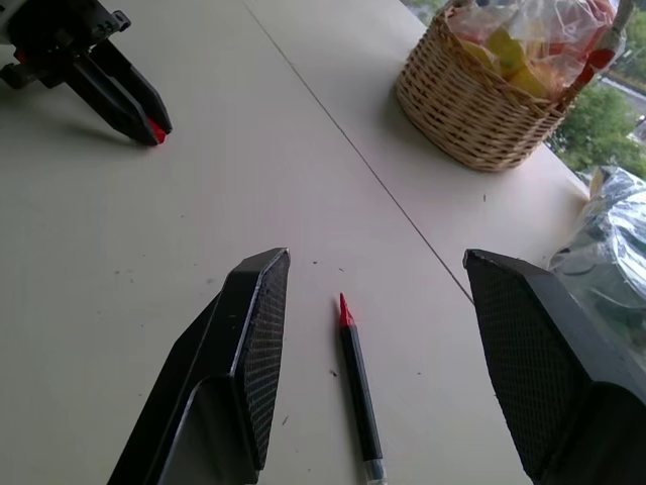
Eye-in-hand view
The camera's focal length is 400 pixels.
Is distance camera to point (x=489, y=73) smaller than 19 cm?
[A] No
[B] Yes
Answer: [A]
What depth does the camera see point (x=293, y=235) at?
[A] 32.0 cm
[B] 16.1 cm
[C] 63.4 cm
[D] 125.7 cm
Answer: [A]
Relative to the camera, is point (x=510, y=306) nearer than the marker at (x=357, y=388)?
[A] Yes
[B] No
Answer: [A]
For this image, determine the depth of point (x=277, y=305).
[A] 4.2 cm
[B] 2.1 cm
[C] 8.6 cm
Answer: [C]
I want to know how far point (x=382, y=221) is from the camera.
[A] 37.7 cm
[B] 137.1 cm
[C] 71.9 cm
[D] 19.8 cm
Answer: [A]
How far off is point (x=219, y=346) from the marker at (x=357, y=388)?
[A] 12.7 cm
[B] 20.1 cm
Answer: [B]
